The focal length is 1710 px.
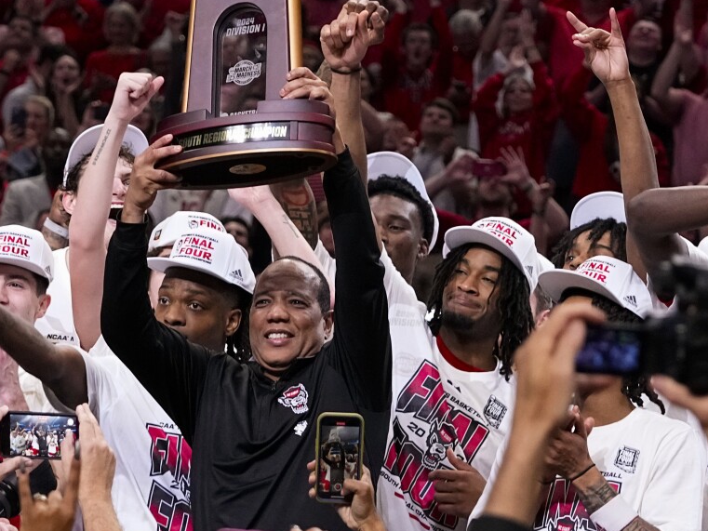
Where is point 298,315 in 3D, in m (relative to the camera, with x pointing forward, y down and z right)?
(4.97, 0.15, -0.16)

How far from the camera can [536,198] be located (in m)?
8.49

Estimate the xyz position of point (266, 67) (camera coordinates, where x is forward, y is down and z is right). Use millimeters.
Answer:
(4591, -533, -235)

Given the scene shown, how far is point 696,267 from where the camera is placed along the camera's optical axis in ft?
8.06

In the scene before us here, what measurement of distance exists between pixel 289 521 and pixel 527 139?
5.43m

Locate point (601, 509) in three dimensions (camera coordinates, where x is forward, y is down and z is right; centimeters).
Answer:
(453, 64, 65)

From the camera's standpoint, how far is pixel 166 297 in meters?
5.75

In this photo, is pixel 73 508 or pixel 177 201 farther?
pixel 177 201

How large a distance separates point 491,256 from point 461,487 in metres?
1.07

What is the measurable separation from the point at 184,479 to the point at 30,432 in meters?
1.02

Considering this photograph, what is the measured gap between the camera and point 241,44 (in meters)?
4.70

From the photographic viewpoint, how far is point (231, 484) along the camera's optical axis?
4714 millimetres

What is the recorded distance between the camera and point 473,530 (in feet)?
8.64

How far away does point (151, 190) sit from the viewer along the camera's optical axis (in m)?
4.55

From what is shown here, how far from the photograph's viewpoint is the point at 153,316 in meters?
4.74

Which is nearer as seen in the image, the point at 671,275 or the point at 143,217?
the point at 671,275

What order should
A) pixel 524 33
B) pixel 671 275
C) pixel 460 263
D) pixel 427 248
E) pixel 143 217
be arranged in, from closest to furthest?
pixel 671 275
pixel 143 217
pixel 460 263
pixel 427 248
pixel 524 33

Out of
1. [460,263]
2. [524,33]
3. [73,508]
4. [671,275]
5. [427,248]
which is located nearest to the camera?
[671,275]

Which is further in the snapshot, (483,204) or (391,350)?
(483,204)

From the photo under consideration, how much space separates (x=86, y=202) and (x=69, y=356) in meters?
0.60

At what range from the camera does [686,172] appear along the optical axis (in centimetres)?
974

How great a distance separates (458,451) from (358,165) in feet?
3.20

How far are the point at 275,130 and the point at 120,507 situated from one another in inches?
56.7
